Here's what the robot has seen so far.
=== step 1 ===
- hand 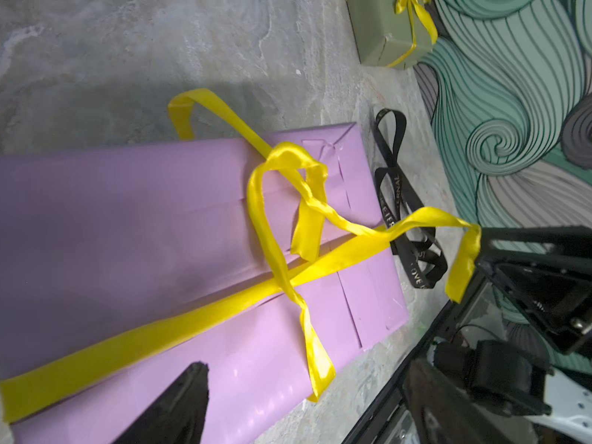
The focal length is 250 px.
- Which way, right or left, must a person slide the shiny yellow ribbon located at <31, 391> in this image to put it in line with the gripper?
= right
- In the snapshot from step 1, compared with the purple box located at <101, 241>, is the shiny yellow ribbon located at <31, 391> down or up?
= down
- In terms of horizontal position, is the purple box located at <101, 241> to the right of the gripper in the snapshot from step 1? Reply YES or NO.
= NO.
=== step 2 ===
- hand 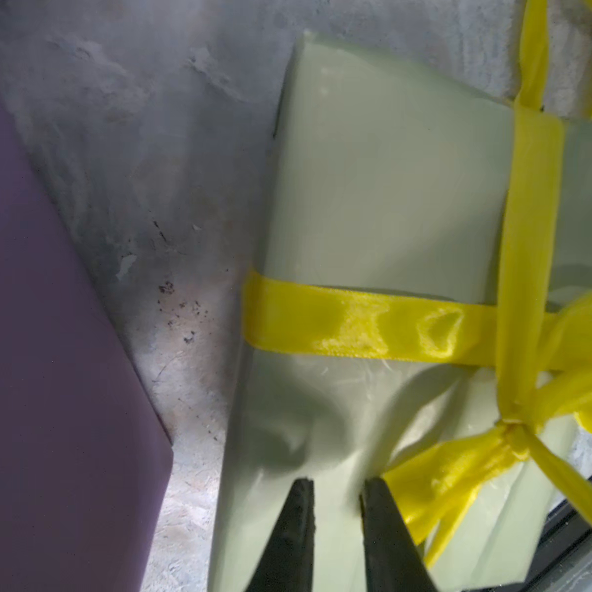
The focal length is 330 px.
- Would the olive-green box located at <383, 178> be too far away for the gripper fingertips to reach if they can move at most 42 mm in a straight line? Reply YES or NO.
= YES.
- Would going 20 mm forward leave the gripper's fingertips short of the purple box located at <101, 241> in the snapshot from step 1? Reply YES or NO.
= YES.
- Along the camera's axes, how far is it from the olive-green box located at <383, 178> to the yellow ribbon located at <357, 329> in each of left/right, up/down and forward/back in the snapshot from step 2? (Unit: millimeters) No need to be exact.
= 7 left, 40 down and 10 forward
